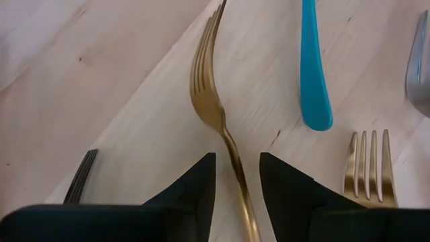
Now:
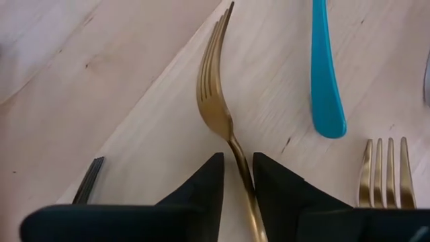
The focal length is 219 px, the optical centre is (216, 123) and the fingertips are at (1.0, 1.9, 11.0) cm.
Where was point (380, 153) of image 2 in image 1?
[364, 145]
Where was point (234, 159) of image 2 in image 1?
[226, 152]
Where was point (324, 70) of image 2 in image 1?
[312, 67]
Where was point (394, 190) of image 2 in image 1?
[376, 180]
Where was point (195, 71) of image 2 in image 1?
[188, 65]
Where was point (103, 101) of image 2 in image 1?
[97, 95]
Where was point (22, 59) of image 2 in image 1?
[14, 51]
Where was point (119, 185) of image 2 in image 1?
[113, 177]
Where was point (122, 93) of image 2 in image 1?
[116, 86]
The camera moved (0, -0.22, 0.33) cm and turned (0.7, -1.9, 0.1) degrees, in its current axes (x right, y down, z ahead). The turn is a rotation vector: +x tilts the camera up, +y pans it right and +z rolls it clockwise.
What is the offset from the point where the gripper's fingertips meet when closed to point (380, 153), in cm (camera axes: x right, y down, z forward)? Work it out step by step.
In image 1: (364, 145)
Lens distortion: small
With the camera's turn undone = (364, 145) rotated by (-0.7, 1.9, -0.1) degrees = (375, 148)
Shift in x = 375 - 380 = -5 px, too small to triangulate
Depth: about 11.3 cm
Right of the camera = (x - centre x) * depth / focal length = (380 - 216) * 11.3 / 219 = 8.5 cm
Down from the camera = (y - centre y) * depth / focal length = (153 - 123) * 11.3 / 219 = 1.5 cm
Offset = (right, down, depth) - fingertips = (8.5, 1.5, 11.3) - (1.0, 1.9, 11.0) = (7.5, -0.4, 0.3) cm
Between the fingers? no
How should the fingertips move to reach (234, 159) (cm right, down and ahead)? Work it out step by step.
In image 1: (226, 152)
Lens distortion: small
With the camera's turn undone = (226, 152) rotated by (-0.7, 1.9, -0.1) degrees = (233, 155)
Shift in y = 155 - 159 = -4 px, too small to triangulate
Depth: about 10.8 cm
Right of the camera = (x - centre x) * depth / focal length = (234 - 216) * 10.8 / 219 = 0.9 cm
Down from the camera = (y - centre y) * depth / focal length = (159 - 123) * 10.8 / 219 = 1.8 cm
Offset = (right, down, depth) - fingertips = (0.9, 1.8, 10.8) - (1.0, 1.9, 11.0) = (-0.1, -0.1, -0.2) cm
Between the fingers? yes
